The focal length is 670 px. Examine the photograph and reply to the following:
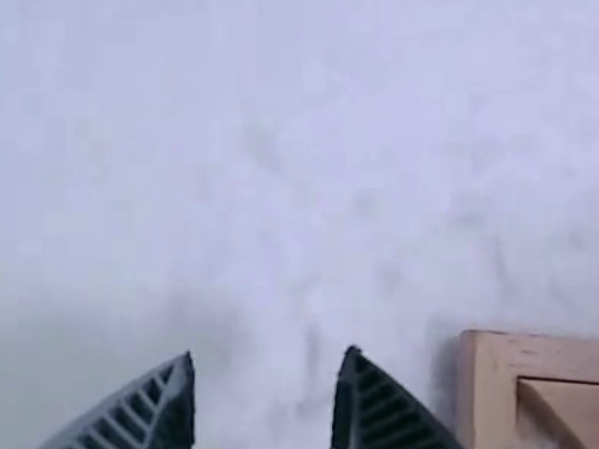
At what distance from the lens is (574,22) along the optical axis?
0.599 feet

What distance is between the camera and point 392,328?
157mm

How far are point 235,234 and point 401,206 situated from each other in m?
0.041

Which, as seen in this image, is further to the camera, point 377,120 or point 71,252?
point 377,120

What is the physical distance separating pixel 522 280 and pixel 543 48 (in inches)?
2.37

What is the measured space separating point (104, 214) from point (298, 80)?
0.057m

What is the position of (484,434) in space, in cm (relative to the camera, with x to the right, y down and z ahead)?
(3.9, 4.5, 14.6)

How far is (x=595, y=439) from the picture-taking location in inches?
5.86

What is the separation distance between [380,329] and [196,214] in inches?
1.98

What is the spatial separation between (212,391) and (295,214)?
0.045 m

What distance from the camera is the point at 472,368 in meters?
0.150

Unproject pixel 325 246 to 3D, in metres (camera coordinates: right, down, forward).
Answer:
(0.006, 0.005, 0.158)

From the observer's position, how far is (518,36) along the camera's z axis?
179 millimetres

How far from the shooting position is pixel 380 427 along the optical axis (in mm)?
107

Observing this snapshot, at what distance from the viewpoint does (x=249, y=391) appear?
0.148 meters

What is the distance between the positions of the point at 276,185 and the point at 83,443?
81mm

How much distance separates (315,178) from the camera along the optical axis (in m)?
0.161

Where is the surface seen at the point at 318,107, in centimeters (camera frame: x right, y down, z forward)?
(0.4, -2.8, 16.5)

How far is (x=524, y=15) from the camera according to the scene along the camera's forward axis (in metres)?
0.181
